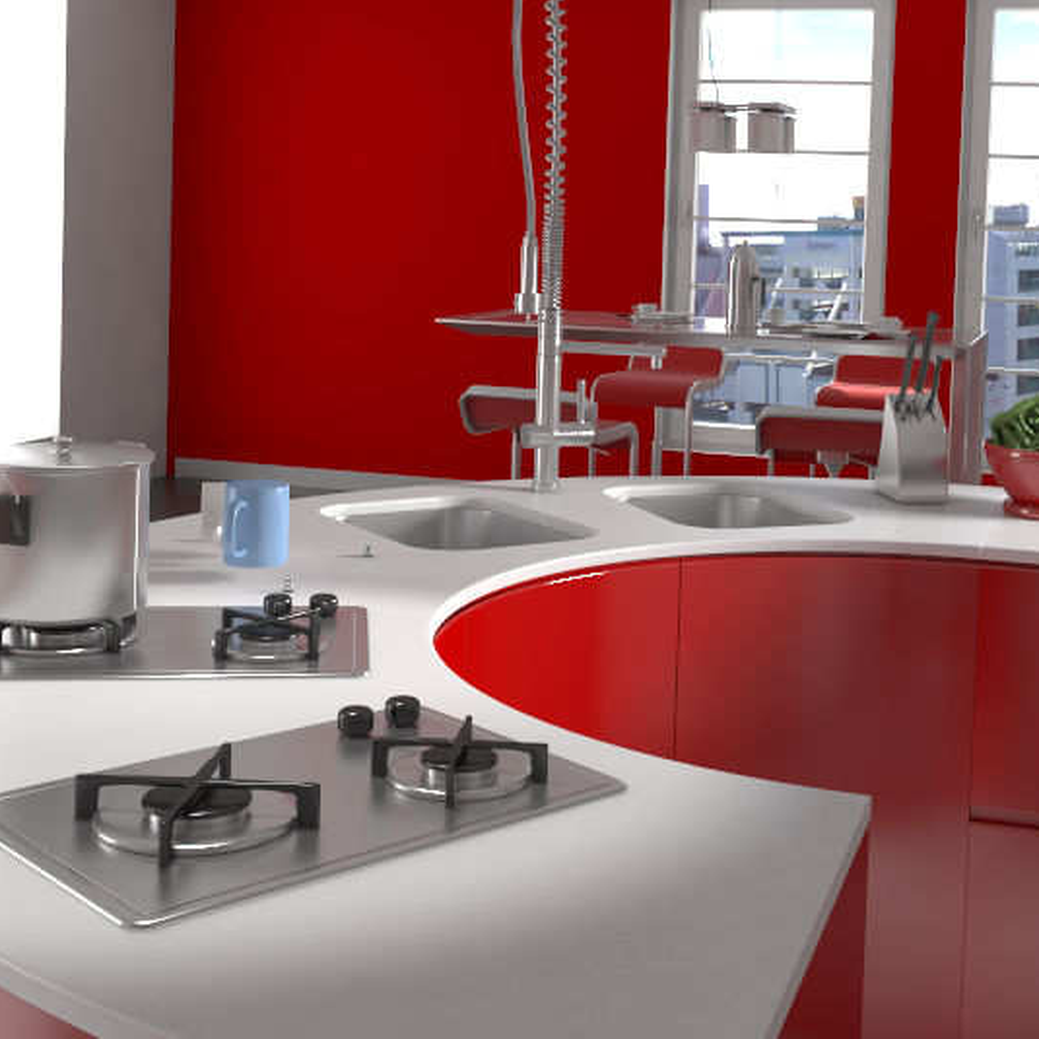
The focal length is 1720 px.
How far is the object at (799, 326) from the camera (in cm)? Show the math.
Edges: (768, 325), (840, 325)
Physical span ≈ 23.4 cm
Span in pixels = 840 − 768 = 72 px
Distance from the camera = focal length × physical span ÷ span in pixels = 1720 × 23.4 ÷ 72 = 559.0 cm
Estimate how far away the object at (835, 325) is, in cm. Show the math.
Edges: (806, 325), (871, 326)
Physical span ≈ 22.0 cm
Span in pixels = √((871 − 806)² + (326 − 325)²) = 65 px
Distance from the camera = focal length × physical span ÷ span in pixels = 1720 × 22.0 ÷ 65 = 582.2 cm
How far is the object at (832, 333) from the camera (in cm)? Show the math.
Edges: (802, 330), (870, 334)
Physical span ≈ 21.3 cm
Span in pixels = √((870 − 802)² + (334 − 330)²) = 68 px
Distance from the camera = focal length × physical span ÷ span in pixels = 1720 × 21.3 ÷ 68 = 538.8 cm
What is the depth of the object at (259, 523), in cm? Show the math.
Edges: (254, 478), (254, 567)
Physical span ≈ 11.3 cm
Span in pixels = 567 − 478 = 89 px
Distance from the camera = focal length × physical span ÷ span in pixels = 1720 × 11.3 ÷ 89 = 218.4 cm
